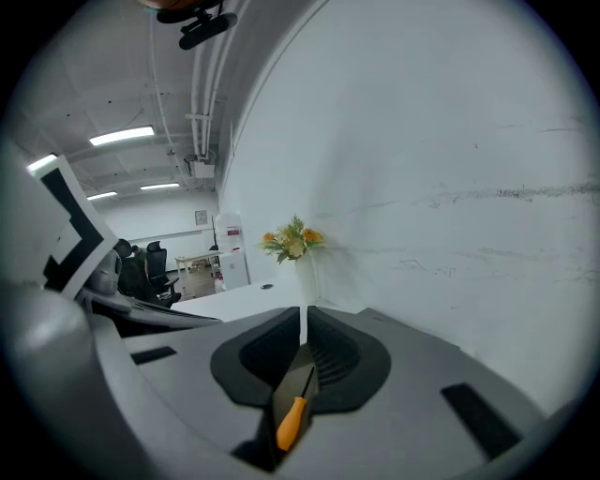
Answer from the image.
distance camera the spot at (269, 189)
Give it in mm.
783
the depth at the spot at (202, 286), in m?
2.929
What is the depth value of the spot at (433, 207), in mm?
204
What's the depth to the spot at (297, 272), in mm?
480
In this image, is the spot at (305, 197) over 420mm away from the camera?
yep
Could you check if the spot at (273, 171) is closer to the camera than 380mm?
nope
